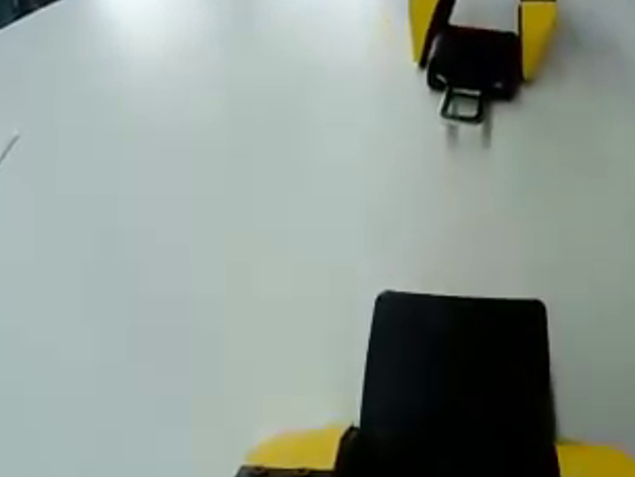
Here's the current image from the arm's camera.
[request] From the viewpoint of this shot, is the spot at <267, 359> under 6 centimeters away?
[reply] No
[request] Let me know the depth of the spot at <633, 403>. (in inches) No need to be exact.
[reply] Roughly 4 inches from the viewpoint.
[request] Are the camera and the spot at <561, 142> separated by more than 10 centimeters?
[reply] Yes
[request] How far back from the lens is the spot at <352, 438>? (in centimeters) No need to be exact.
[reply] The spot at <352, 438> sits about 10 centimeters away.
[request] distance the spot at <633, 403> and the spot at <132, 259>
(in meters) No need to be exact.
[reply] My estimate is 0.21 meters.
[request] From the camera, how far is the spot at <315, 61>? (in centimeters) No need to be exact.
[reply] 27 centimeters, roughly.
